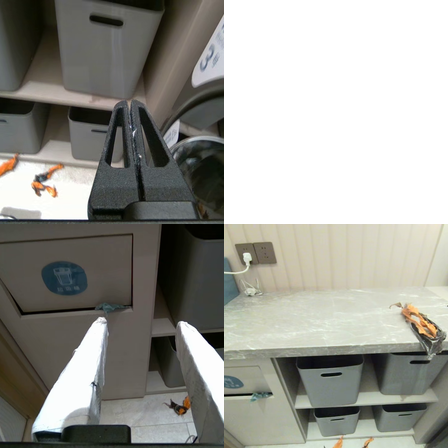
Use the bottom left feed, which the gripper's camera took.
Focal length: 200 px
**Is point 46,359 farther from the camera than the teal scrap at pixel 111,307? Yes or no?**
Yes.

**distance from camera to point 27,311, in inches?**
22.0 inches or so.

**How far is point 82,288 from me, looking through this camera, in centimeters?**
Close to 50.5 centimeters.

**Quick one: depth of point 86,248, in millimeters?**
It's about 417 millimeters away.

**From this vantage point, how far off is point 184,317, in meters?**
Close to 0.582 meters.

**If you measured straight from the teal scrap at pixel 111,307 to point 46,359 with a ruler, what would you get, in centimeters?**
It's about 31.5 centimeters.

